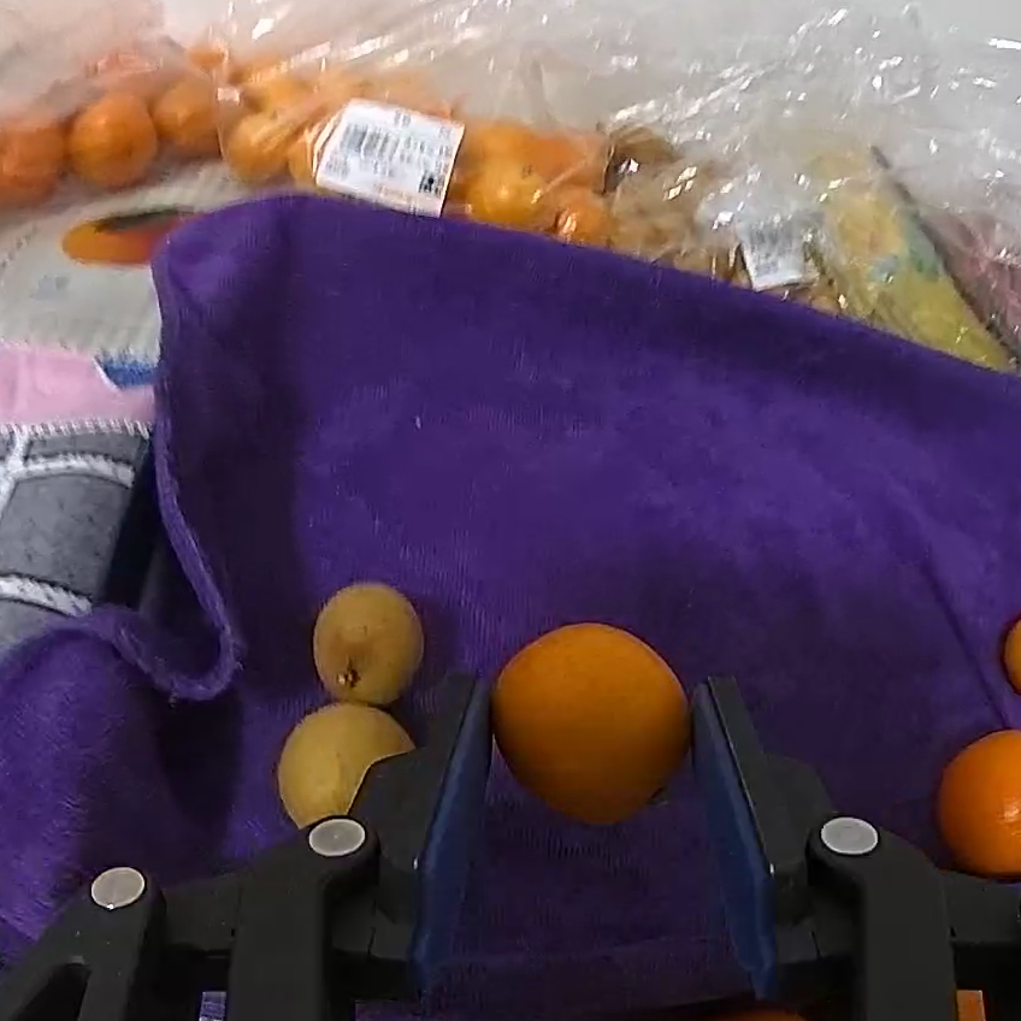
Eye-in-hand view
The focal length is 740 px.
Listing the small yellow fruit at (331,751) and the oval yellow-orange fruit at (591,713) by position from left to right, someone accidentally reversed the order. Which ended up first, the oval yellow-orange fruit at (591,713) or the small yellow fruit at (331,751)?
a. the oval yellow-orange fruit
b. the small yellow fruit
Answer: a
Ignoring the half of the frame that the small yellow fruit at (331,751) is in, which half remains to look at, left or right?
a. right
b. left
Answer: a
